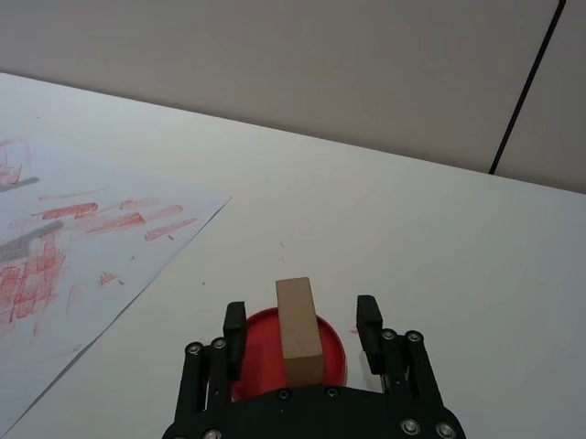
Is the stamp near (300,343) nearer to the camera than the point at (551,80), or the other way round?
The stamp near (300,343) is the nearer one.
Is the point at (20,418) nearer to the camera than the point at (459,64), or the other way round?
The point at (20,418) is the nearer one.
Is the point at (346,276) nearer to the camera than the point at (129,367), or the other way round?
The point at (129,367) is the nearer one.
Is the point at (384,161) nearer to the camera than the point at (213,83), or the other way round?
The point at (384,161) is the nearer one.
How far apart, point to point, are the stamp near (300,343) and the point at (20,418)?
Best guess: 14.9 cm.
